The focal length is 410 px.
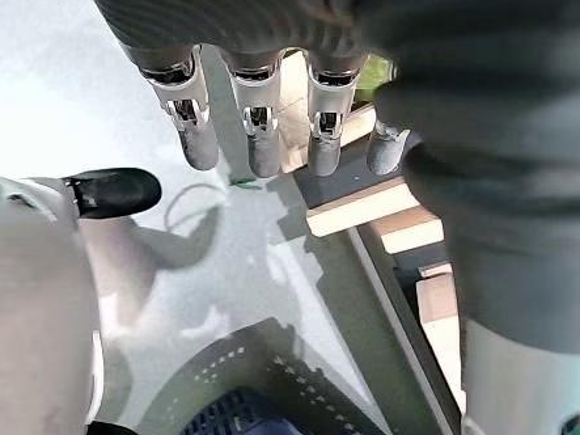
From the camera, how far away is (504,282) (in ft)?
0.197

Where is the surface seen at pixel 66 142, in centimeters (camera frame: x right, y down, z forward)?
(-32.8, -10.8, 62.6)

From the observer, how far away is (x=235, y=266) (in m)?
0.689

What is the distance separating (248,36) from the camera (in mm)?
89

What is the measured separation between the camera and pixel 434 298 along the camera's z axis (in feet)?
0.961

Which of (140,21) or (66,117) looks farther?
(66,117)

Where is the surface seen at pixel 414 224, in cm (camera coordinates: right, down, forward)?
(9.5, 0.6, 31.1)

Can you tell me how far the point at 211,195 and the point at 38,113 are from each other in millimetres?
266

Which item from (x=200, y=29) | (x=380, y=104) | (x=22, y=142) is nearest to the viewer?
(x=380, y=104)

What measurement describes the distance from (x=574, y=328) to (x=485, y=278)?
0.013 meters

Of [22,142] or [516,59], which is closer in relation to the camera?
[516,59]

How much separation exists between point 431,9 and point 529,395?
6.0cm

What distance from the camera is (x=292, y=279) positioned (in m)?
0.719

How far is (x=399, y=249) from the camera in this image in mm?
326

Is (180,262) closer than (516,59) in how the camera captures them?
No

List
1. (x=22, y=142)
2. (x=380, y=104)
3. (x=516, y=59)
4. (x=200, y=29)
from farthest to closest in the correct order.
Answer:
(x=22, y=142)
(x=200, y=29)
(x=380, y=104)
(x=516, y=59)

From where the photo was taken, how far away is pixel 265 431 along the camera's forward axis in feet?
1.508

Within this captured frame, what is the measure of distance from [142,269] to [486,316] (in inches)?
25.20

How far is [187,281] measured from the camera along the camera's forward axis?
2.183 feet

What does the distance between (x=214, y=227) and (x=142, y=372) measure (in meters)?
0.260

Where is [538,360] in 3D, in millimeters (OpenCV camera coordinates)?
(39, 22, 62)

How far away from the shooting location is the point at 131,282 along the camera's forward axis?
2.100 feet
